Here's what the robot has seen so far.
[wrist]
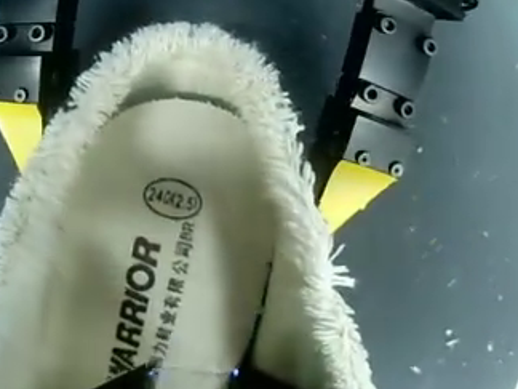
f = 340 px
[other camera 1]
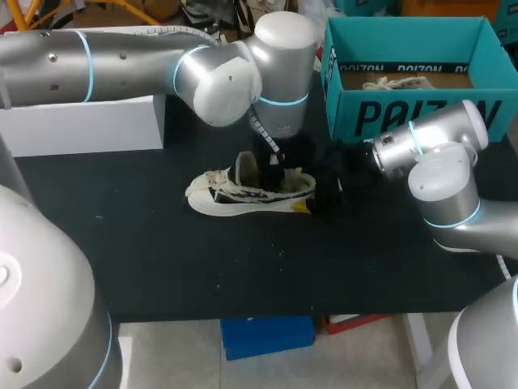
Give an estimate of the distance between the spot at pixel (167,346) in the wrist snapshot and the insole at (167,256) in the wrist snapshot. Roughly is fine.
~3 cm

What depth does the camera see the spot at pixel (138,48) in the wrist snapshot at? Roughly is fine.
~8 cm

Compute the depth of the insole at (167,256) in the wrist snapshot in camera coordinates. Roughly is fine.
~10 cm

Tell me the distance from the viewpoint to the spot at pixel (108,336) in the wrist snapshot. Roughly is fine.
~9 cm

